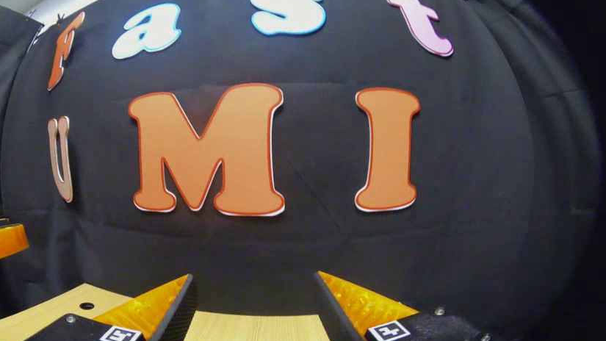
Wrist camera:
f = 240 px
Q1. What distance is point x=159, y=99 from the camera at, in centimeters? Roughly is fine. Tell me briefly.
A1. Close to 45 cm.

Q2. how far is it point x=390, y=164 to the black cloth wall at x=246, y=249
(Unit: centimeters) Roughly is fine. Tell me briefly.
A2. Estimated: 38 cm.

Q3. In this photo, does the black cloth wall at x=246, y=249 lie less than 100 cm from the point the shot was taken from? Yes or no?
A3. yes

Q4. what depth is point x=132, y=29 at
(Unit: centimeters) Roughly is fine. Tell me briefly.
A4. Around 45 cm.

